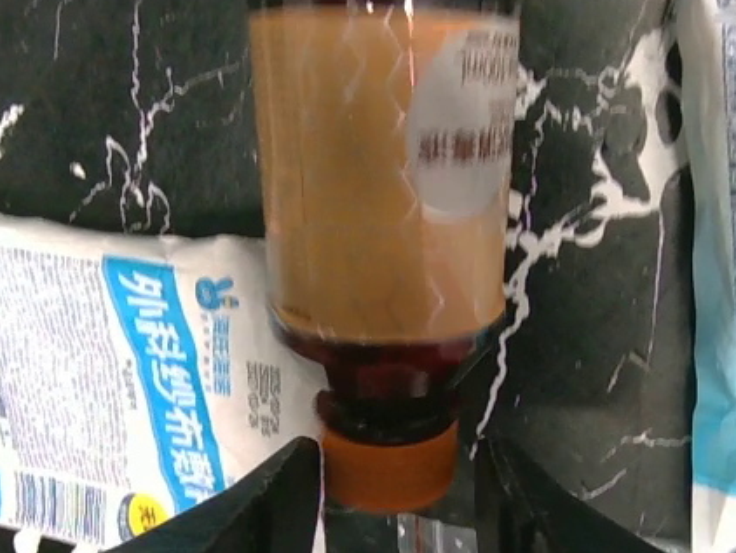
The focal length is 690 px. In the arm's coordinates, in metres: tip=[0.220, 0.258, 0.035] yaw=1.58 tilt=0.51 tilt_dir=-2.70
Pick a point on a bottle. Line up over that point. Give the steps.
Bottle: pixel (384, 49)
Where the gripper would land: (396, 448)
Gap right in the picture: about 0.005 m
Gap up in the picture: about 0.078 m
Picture right, in the arm's axes = (cos(yaw), sin(yaw)) = (cos(1.58), sin(1.58)) = (-0.009, 1.000)
Picture up, in the arm's axes = (-sin(yaw), cos(yaw)) = (-1.000, -0.009)
Move = gap right * picture right + gap up * picture up = 0.005 * (-0.009, 1.000) + 0.078 * (-1.000, -0.009) = (-0.078, 0.004) m
Target = tip + move = (0.220, 0.258) + (-0.078, 0.004) = (0.142, 0.262) m
Distance to move = sqrt((-0.078)^2 + 0.004^2) = 0.078 m
Lined up before moving (within 0.02 m)? 0.078 >= 0.02, so no
